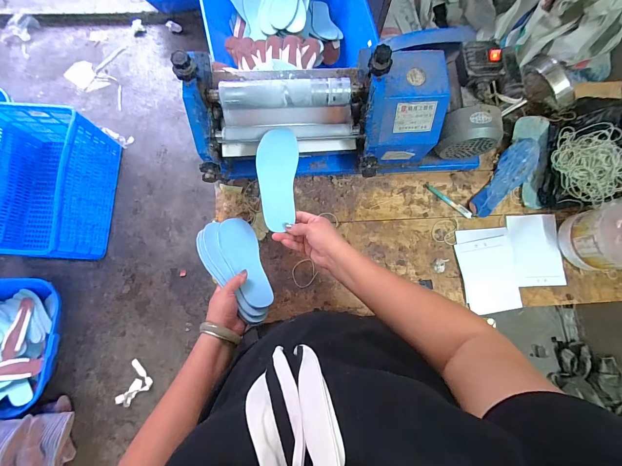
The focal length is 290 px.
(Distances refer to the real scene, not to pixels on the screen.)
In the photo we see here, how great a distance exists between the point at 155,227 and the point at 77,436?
940 millimetres

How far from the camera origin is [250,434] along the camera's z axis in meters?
0.191

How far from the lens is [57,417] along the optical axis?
3.660ft

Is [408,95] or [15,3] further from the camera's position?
[15,3]

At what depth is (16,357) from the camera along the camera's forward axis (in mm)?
1154

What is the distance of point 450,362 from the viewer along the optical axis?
34.3 cm

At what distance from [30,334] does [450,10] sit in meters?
2.233

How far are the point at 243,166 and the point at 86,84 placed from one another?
1.404 meters

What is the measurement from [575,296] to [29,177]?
2.101m

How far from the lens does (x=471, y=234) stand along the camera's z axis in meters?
0.738

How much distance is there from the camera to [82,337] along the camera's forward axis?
1.319 metres

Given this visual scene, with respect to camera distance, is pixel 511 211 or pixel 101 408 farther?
pixel 101 408

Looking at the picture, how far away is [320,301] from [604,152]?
0.777 metres

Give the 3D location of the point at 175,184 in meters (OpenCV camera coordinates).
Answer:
(-0.665, -0.239, 1.445)

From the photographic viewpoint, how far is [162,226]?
1.402 metres

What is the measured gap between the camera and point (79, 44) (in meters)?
1.557

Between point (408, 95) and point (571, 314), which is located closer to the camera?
point (408, 95)

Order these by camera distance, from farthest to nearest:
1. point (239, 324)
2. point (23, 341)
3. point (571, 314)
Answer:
1. point (571, 314)
2. point (23, 341)
3. point (239, 324)

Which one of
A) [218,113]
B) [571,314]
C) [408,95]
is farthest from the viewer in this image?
[571,314]

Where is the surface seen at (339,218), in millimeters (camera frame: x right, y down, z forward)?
(72, -36, 737)

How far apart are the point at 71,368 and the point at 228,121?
4.521ft

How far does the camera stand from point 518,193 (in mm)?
764

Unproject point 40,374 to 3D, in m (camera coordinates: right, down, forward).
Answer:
(-1.041, 0.545, 1.131)
